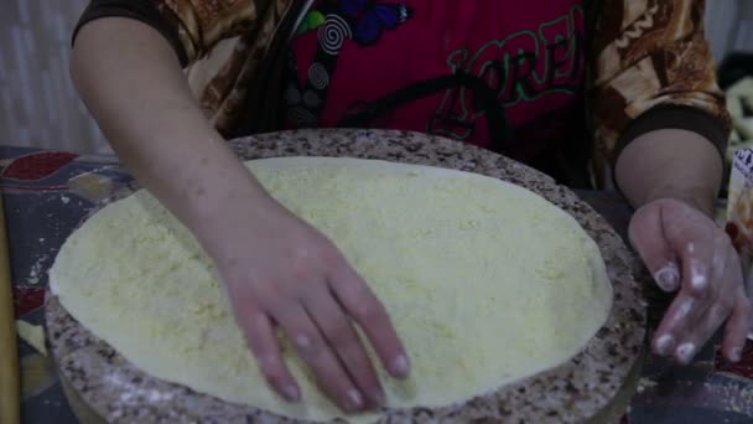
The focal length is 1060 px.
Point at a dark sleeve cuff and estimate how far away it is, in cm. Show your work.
Location: (674, 122)
Endpoints: (622, 133), (722, 124)
Span in the image = sqrt((722 - 622)**2 + (133 - 124)**2) = 100 px
Physical span ~ 10.5 cm
Depth = focal length * physical span / span in the image = 1060 * 10.5 / 100 = 111.3 cm
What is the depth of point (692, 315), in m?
0.882
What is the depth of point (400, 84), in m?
1.141
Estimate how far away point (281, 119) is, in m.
1.217
